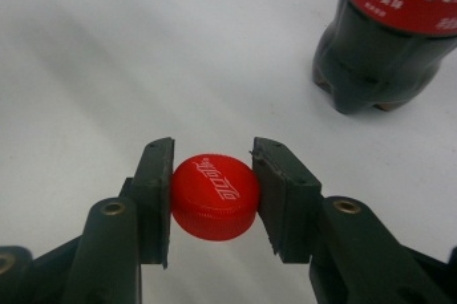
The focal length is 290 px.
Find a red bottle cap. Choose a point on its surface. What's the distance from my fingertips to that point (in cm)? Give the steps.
Where the fingertips would meet: at (210, 161), depth ≈ 11.2 cm
Red bottle cap: at (214, 197), depth ≈ 8.6 cm
Forward = object depth − fingertip depth = 8.6 − 11.2 = -2.6 cm
Right of the fingertips ≈ -0.1 cm
Down from the fingertips ≈ 0.9 cm
Total distance = √(forward² + right² + down²) = √((-2.6)² + (-0.1)² + 0.9²) = 2.8 cm
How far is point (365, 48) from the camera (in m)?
0.138
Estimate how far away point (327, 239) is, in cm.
6.5
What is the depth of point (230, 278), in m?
0.139
